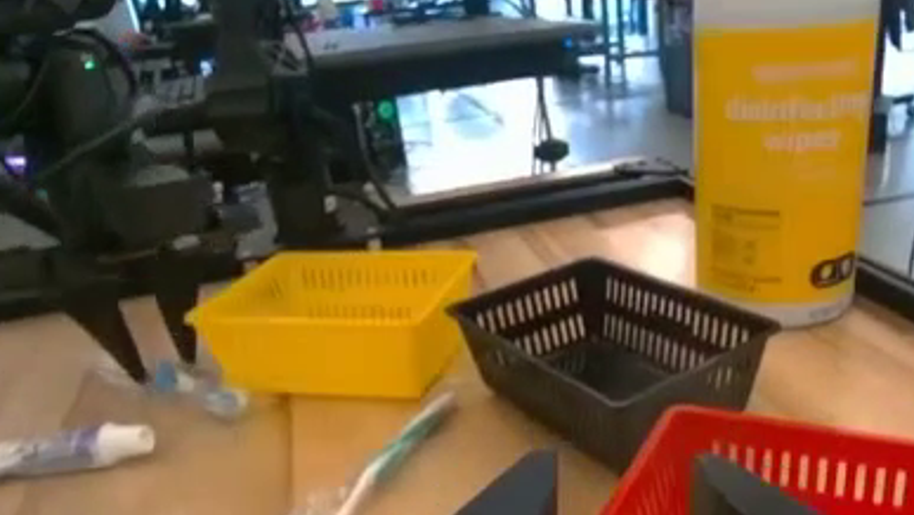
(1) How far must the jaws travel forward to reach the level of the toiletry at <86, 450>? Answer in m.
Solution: 0.273 m.
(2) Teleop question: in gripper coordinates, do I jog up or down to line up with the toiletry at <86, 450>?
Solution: Down.
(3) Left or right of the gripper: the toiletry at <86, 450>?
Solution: Left.
